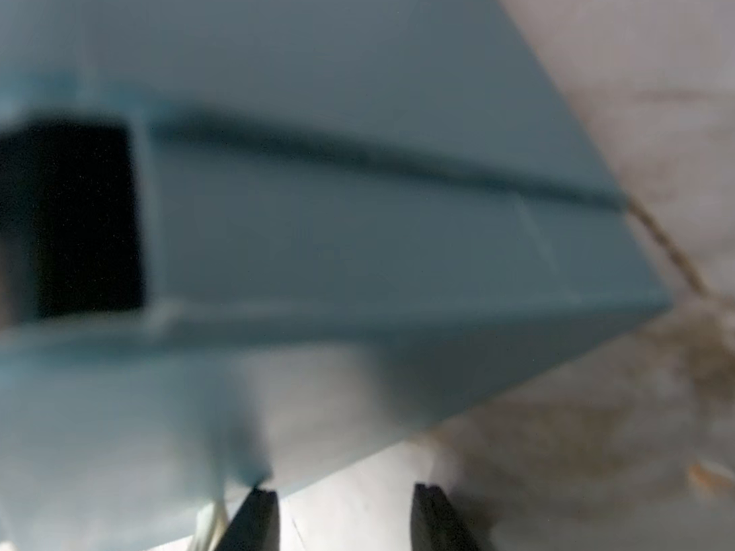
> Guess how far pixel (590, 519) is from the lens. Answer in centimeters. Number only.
7.3
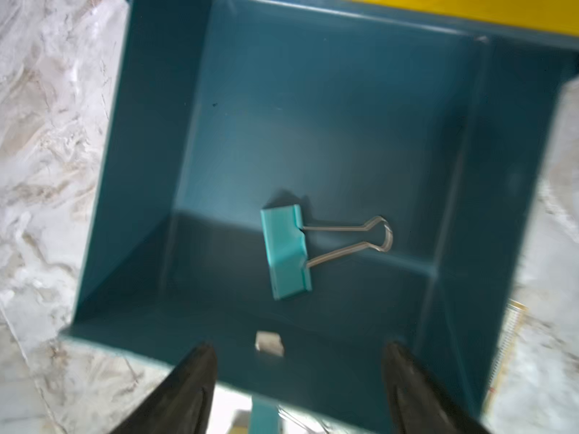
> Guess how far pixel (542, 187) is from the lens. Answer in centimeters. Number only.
20.7
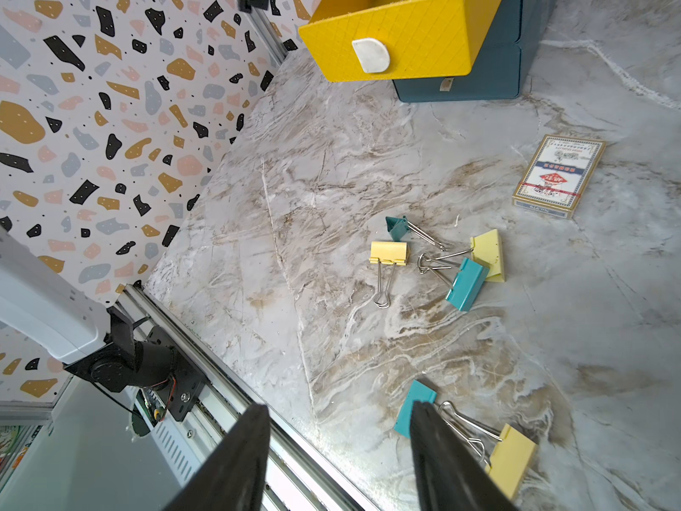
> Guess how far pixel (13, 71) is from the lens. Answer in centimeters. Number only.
49.8
